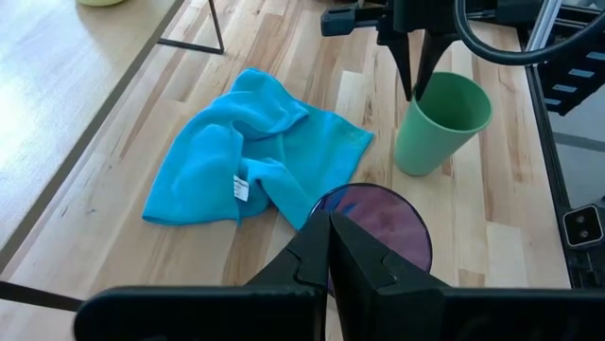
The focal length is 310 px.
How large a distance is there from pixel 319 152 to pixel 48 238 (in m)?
0.346

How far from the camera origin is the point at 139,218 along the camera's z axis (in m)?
0.373

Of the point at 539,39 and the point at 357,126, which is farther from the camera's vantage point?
the point at 539,39

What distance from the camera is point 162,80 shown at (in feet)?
1.575

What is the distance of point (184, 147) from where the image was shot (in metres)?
0.405

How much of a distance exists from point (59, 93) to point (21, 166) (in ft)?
0.250

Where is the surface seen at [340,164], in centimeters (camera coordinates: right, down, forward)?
(5.0, -1.2, 42.2)

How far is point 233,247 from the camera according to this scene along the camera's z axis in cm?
36.4

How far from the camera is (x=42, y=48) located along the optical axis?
0.300 m

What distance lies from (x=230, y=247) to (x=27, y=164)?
204mm

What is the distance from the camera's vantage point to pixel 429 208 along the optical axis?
402 mm

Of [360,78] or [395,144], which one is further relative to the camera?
[360,78]

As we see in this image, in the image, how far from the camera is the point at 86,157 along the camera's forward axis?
0.408 m

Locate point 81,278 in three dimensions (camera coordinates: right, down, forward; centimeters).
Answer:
(-24.8, 11.8, 33.6)

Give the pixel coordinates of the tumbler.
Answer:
[379,223]

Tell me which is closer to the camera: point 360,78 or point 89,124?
point 89,124

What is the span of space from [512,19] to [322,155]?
254 millimetres

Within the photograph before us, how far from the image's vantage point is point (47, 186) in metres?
0.233
